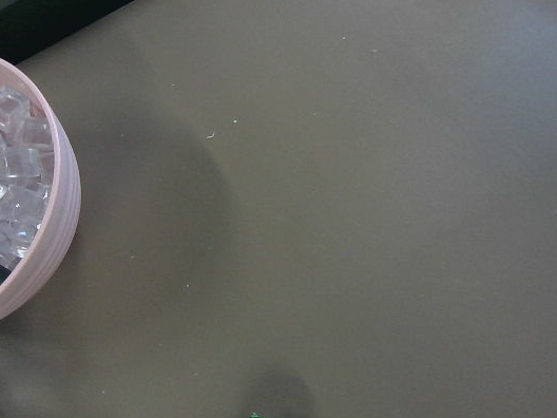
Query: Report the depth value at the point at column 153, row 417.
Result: 34.0 cm
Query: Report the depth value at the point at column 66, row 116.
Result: 41.3 cm
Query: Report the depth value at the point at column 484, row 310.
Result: 33.7 cm
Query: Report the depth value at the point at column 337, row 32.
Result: 41.1 cm
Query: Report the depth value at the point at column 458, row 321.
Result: 33.7 cm
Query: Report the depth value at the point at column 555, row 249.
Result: 34.3 cm
